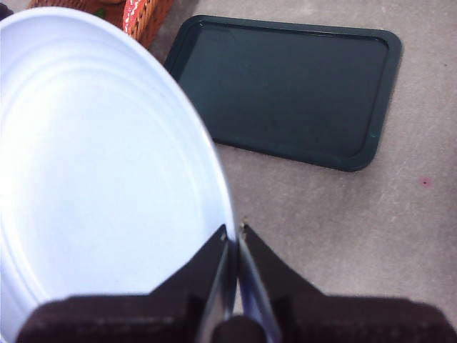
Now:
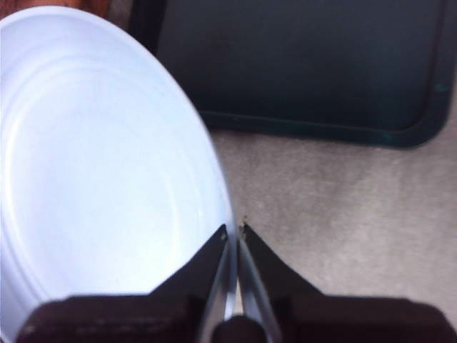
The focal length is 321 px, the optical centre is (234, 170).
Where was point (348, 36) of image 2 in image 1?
[318, 96]
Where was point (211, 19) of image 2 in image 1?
[226, 70]
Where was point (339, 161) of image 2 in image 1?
[305, 174]
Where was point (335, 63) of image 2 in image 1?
[308, 111]
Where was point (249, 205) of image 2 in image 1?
[237, 200]
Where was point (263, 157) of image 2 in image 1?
[252, 167]
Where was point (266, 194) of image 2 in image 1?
[251, 192]
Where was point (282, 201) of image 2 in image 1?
[262, 198]
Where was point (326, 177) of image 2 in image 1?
[295, 184]
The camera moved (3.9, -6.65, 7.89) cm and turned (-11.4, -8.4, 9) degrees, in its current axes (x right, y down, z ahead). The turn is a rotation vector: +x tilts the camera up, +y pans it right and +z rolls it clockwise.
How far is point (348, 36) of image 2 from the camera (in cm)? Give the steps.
In image 1: (318, 96)
Lens distortion: small
Without the rotation = (318, 96) rotated by (11.4, 8.4, -9) degrees = (359, 0)
Disparity in y = 0 − 36 = -36 px
Pixels from centre = 0 − 170 = -170 px
Depth = (focal length × move down − pixels from centre × move ahead) / disparity = (321 × (-6.65) − (-170) × 7.89) / (-36) = (-2134.65 − (-1341.3)) / (-36) = -793.35 / (-36) = 22.0 cm
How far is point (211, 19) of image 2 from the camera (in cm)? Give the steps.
In image 1: (226, 70)
Lens distortion: small
Without the rotation = (226, 70) rotated by (11.4, 8.4, -9) degrees = (252, -7)
Disparity in x = 252 − 211 = 41 px
Pixels from centre = 252 − 234 = 18 px
Depth = (focal length × move right − pixels from centre × move ahead) / disparity = (321 × 3.9 − 18 × 7.89) / 41 = (1251.9 − 142.02) / 41 = 1109.88 / 41 = 27.1 cm
